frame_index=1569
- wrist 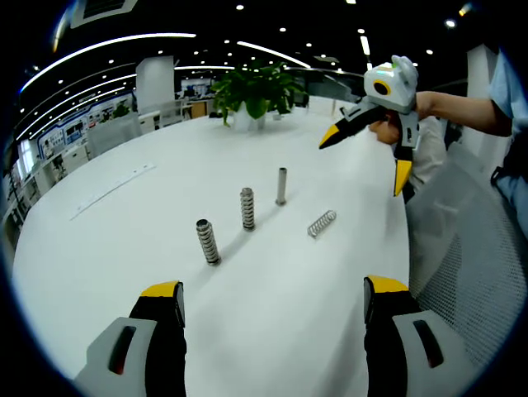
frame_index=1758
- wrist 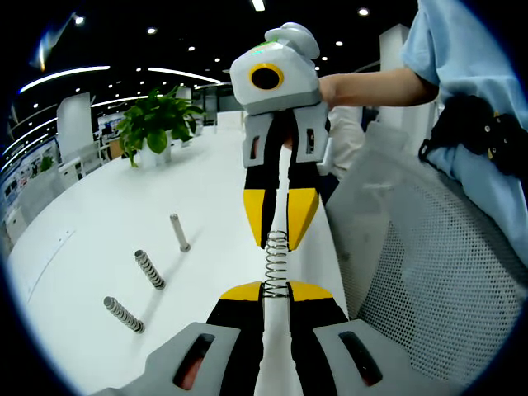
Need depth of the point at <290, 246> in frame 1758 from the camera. 12.9 centimetres
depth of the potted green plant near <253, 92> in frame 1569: 53.4 centimetres
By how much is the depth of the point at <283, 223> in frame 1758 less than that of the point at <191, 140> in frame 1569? 28.6 centimetres
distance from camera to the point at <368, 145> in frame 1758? 27.4 centimetres
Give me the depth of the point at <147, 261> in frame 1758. 14.9 centimetres
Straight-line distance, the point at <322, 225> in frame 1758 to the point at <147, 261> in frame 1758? 26.5 centimetres
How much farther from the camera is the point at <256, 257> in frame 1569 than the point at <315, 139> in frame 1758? 5.6 centimetres
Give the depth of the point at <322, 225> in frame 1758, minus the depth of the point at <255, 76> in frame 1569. -21.8 centimetres
